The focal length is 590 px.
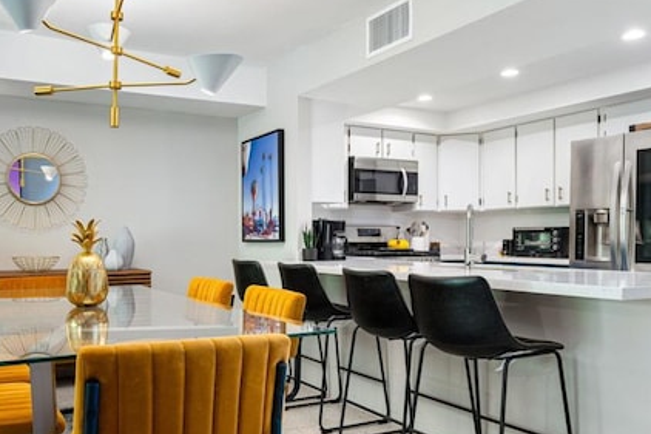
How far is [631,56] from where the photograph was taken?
174 inches

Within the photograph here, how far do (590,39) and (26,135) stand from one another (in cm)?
389

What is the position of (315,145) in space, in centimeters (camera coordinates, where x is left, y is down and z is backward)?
(9, -56, -468)

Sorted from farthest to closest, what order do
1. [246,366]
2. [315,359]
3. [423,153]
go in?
[423,153]
[315,359]
[246,366]

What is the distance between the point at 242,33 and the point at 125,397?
10.7ft

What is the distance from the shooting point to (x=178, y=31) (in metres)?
3.96

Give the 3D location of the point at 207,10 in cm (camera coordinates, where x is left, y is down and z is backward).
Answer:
(73, -127, -361)

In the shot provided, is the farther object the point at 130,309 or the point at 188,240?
the point at 188,240

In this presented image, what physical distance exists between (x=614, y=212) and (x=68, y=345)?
159 inches

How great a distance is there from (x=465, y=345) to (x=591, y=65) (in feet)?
9.94

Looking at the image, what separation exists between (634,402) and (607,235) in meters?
2.48

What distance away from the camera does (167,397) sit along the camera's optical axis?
128 centimetres

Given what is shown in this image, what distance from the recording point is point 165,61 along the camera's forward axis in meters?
4.45

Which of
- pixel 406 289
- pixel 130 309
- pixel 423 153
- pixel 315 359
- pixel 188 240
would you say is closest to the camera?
pixel 130 309

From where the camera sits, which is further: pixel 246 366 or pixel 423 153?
pixel 423 153

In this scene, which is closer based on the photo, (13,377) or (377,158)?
(13,377)

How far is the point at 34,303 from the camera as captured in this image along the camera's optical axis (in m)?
2.69

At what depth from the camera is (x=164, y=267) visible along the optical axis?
4.98 meters

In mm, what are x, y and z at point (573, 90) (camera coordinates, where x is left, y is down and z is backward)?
(-1984, -1020, -5066)

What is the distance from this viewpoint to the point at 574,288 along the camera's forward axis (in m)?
2.34

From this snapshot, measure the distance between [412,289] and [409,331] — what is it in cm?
35

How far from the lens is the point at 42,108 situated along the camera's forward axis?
447 cm

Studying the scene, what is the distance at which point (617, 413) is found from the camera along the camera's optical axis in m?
2.46
